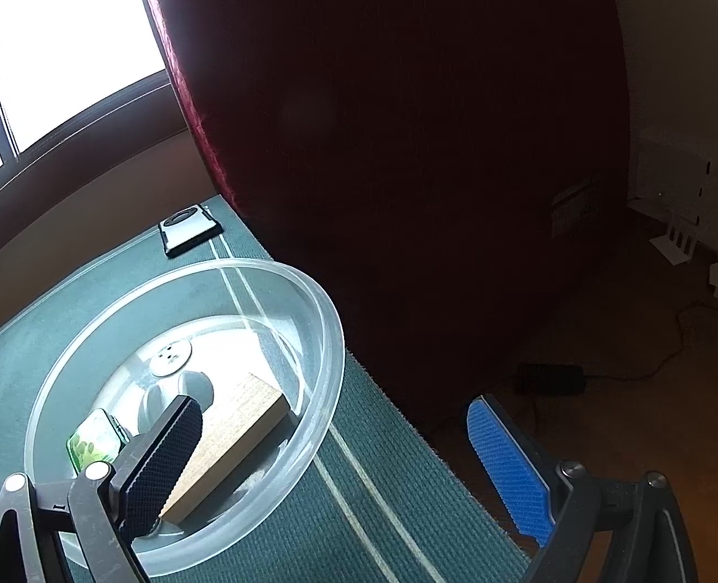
Comparing how far the point at (500,472) and the point at (239,20) are from the camera, the farther is the point at (239,20).
Comparing how far the point at (436,69) and the point at (156,197) are from the camera, the farther is the point at (156,197).
Comparing how far the point at (403,96) and the point at (330,401) are from the camera, the farther is the point at (403,96).
The point at (563,176) lies at roughly 824 millimetres from the camera.
